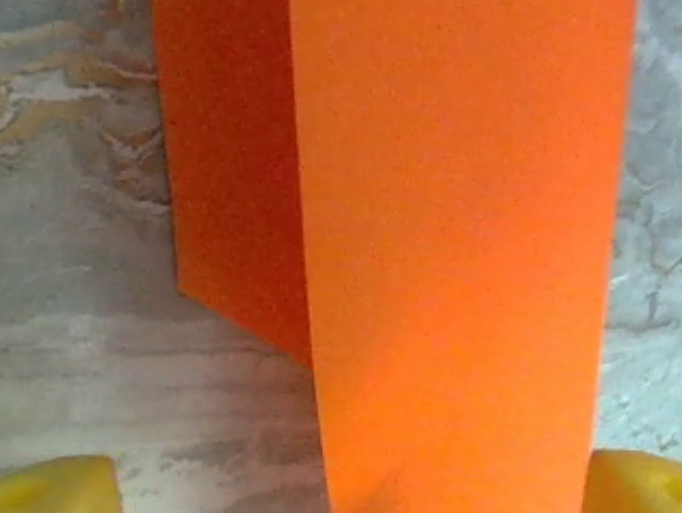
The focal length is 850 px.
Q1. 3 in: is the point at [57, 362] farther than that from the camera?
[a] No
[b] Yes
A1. b

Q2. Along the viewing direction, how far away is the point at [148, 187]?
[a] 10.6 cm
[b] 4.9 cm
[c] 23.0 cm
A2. a

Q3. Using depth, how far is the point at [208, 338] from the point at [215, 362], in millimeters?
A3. 4 mm

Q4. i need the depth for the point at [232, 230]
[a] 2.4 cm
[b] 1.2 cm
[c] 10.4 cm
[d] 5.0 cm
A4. c

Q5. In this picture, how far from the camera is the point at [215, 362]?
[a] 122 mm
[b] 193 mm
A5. a

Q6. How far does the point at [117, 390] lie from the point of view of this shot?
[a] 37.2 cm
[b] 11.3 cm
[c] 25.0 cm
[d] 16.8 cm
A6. b

